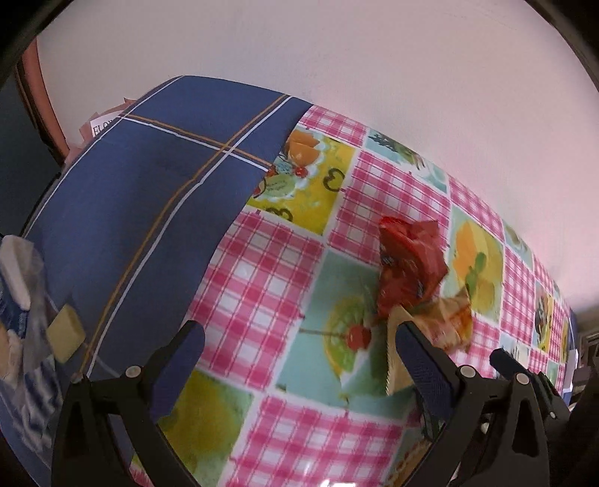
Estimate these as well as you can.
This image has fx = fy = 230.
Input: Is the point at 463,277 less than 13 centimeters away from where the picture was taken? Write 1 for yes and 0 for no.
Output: 0
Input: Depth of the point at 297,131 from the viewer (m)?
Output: Roughly 0.220 meters.
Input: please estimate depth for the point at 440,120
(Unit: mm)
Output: It's 199 millimeters away.
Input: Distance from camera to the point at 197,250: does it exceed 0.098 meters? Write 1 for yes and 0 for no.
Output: 1
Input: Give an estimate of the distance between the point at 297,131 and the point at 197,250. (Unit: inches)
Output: 6.3 inches or so.
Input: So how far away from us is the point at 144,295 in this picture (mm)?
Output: Maybe 143 millimeters.
